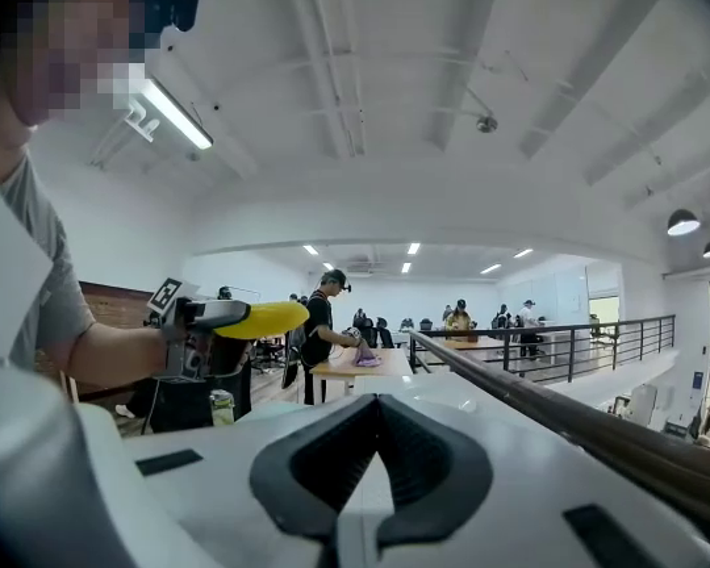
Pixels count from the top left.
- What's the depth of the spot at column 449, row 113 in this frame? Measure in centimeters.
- It's 175.5 cm away.
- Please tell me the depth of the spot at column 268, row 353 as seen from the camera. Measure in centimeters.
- That's 403.1 cm.
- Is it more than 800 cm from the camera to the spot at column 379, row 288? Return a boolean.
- False
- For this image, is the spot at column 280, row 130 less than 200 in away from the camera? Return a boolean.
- True
